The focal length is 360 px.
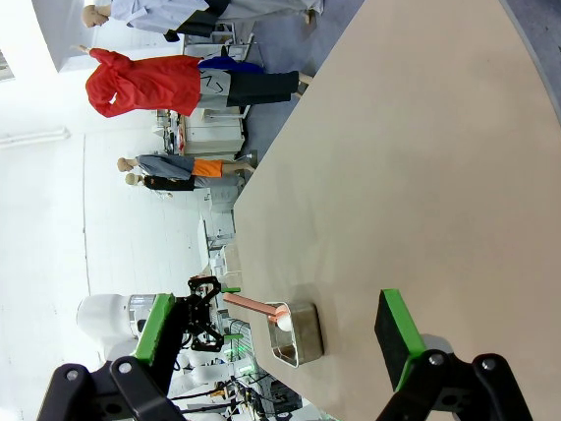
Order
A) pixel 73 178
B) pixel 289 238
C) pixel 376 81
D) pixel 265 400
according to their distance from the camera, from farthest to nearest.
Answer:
pixel 73 178 > pixel 265 400 > pixel 289 238 > pixel 376 81

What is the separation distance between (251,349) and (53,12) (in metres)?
4.166

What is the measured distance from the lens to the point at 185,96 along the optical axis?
2.457 meters

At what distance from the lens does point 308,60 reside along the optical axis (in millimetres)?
2496

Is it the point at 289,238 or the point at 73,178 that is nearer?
the point at 289,238

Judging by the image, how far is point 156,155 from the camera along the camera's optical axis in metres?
4.291

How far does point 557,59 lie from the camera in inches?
31.17

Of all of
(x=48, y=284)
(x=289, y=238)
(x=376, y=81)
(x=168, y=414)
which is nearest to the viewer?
(x=168, y=414)

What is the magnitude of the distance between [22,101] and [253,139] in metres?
3.470

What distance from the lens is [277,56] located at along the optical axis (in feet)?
10.182

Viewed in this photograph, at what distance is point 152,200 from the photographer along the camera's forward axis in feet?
17.756

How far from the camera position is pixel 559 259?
0.662 feet

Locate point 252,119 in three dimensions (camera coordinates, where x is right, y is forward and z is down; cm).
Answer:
(-35.9, 437.6, -114.1)

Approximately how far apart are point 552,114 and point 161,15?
2318 millimetres

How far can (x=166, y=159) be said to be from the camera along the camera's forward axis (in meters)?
4.321

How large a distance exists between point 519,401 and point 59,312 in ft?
18.527

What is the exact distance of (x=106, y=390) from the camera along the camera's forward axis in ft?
0.286

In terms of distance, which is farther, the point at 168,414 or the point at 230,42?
the point at 230,42

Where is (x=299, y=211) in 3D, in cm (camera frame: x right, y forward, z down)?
(3.6, 69.3, 0.3)

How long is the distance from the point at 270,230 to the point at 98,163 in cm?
527.8

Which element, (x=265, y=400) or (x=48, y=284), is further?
(x=48, y=284)

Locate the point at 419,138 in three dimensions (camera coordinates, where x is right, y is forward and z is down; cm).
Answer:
(14.4, 34.7, -7.5)

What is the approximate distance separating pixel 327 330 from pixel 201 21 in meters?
2.105
